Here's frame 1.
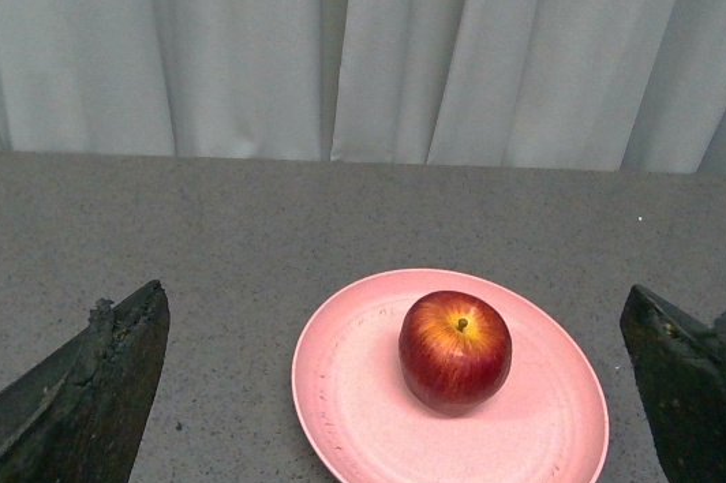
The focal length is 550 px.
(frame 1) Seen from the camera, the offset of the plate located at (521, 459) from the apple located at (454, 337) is 2 inches to the right, 3 inches down and 0 inches forward.
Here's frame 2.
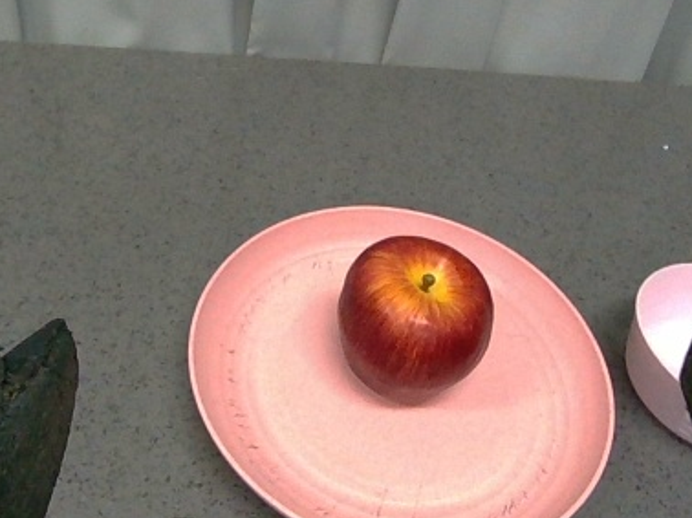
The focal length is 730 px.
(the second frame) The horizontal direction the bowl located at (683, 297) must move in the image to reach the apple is left.
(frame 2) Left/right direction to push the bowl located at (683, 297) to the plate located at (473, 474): left.
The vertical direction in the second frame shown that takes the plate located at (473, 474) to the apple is up.
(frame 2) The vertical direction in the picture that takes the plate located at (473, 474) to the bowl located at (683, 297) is up.
